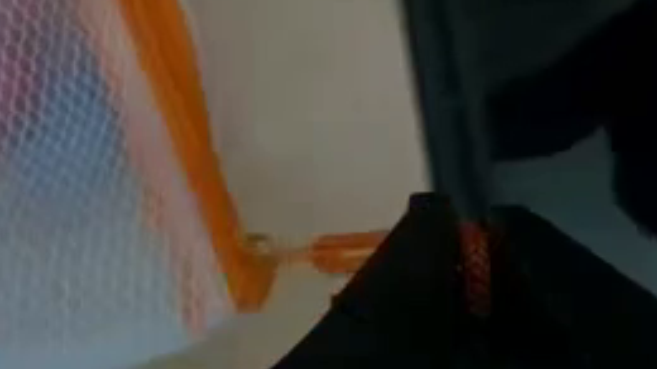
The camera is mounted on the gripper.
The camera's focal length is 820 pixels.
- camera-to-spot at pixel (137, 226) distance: 24.2 cm
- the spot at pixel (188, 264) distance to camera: 24.4 cm
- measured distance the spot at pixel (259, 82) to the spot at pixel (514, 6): 8.8 cm
